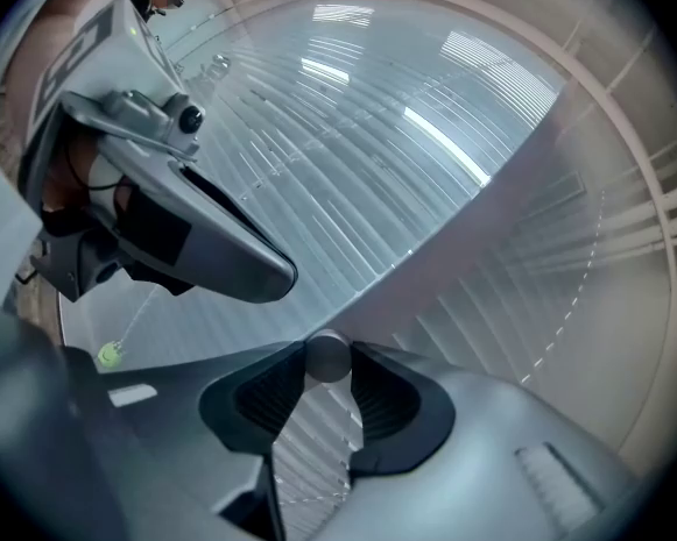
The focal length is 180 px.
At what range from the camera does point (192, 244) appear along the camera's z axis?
57mm

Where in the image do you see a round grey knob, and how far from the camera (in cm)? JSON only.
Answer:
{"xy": [328, 358], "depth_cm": 10.8}

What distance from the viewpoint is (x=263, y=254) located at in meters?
0.077

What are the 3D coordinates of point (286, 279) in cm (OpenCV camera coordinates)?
(-2.7, 0.5, 8.7)

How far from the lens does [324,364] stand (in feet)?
0.356

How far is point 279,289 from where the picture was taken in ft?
0.282

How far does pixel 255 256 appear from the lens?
2.91 inches

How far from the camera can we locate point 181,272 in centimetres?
5.8

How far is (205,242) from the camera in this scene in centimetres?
5.9

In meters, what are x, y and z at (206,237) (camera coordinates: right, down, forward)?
(-0.053, -0.012, 0.059)

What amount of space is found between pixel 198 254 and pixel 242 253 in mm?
19

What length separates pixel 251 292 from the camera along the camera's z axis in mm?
78
